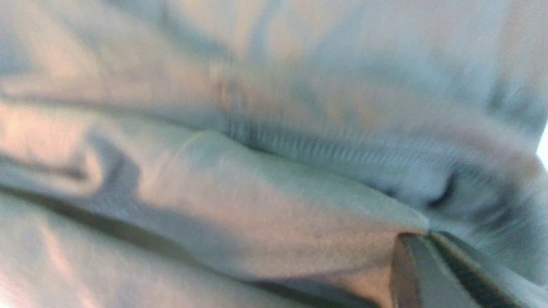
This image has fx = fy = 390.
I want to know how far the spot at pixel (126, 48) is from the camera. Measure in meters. 0.166 meters
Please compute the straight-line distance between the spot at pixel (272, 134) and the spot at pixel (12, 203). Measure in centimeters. 12.6 centimeters
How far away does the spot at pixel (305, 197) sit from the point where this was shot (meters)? 0.141 meters
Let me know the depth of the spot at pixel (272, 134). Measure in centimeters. 15.3 centimeters
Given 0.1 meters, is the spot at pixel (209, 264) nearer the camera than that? No
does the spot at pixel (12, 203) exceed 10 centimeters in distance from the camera Yes
